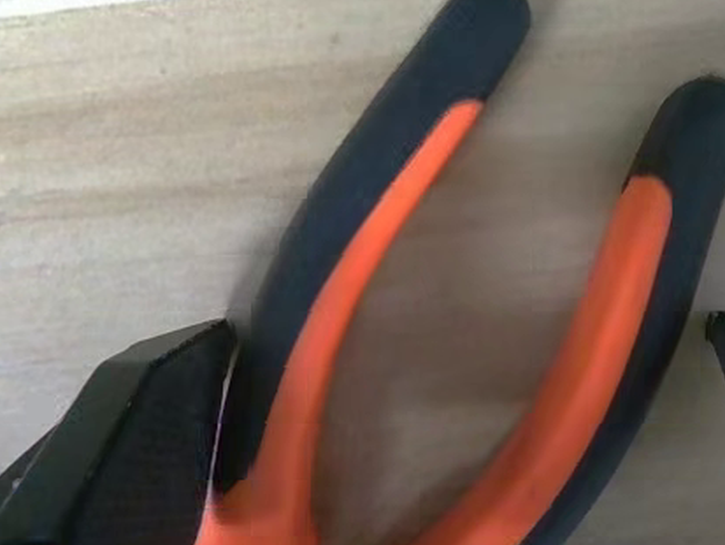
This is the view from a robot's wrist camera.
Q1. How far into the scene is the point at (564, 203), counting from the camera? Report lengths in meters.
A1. Roughly 0.101 m.

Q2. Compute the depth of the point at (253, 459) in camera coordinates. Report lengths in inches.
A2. It's roughly 3.6 in from the lens.

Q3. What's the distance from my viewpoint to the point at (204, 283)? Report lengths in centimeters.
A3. 10.4 cm from the camera.

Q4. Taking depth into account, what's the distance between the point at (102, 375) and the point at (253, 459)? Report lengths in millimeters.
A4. ~24 mm

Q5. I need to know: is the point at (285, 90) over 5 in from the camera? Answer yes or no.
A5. no

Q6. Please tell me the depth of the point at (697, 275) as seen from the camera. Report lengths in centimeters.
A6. Approximately 9.5 cm.

